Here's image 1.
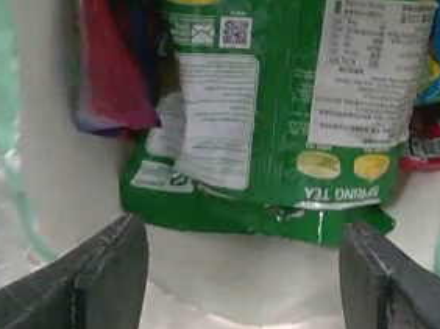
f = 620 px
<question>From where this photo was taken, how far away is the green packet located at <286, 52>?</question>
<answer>It's roughly 23.5 centimeters from the lens.</answer>
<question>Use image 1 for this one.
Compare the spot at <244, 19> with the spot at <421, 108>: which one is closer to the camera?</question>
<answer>Closer: the spot at <244, 19></answer>
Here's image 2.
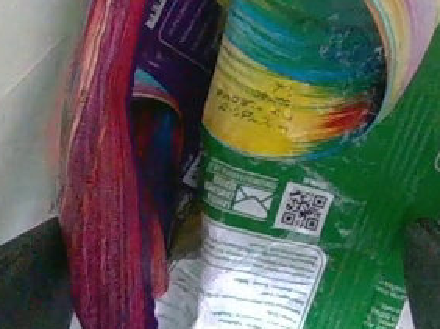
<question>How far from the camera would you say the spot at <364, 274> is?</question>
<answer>That's 14.7 centimeters.</answer>
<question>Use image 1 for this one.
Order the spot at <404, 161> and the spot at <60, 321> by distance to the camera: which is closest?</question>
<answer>The spot at <60, 321> is closer.</answer>
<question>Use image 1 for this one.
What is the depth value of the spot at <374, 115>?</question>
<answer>About 24.2 centimeters from the camera.</answer>
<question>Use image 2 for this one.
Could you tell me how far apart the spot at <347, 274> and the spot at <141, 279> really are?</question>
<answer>It comes to 4.9 centimeters.</answer>
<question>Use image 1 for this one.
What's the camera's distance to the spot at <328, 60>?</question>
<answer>I'd estimate 23.3 centimeters.</answer>
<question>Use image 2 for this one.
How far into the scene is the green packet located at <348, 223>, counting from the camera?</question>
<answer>14.2 centimeters or so.</answer>
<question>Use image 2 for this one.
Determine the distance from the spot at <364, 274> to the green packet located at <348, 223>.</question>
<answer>Straight line: 1.4 centimeters.</answer>
